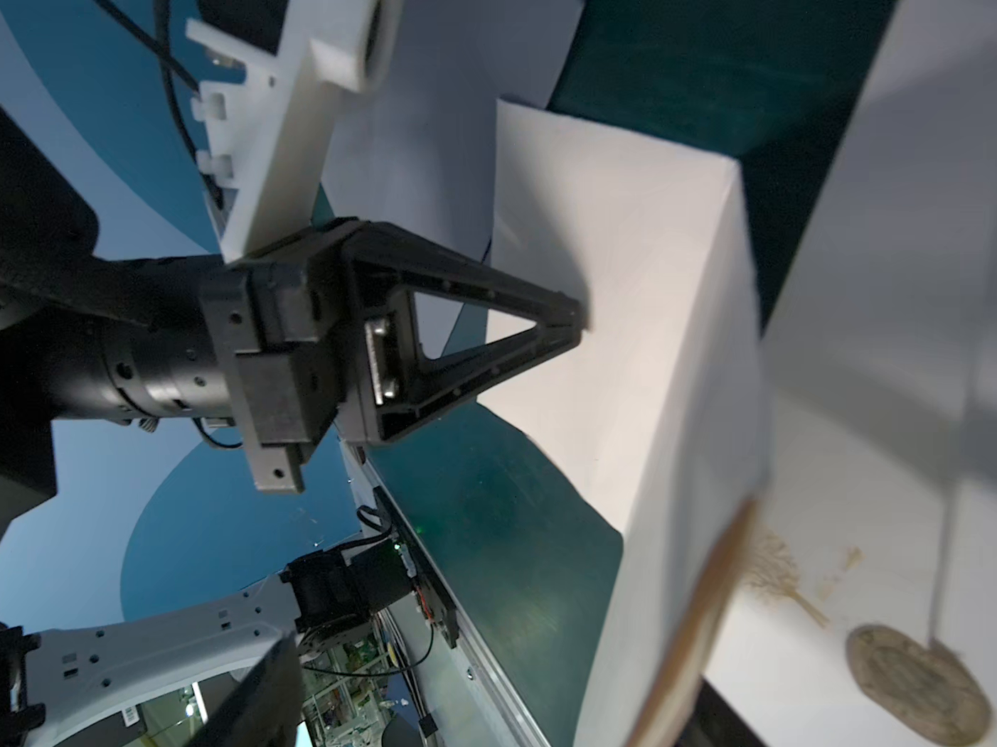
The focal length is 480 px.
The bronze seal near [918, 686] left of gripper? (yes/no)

No.

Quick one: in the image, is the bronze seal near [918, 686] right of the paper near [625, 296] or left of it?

Right.

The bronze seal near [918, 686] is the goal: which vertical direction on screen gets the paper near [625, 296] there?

Down.

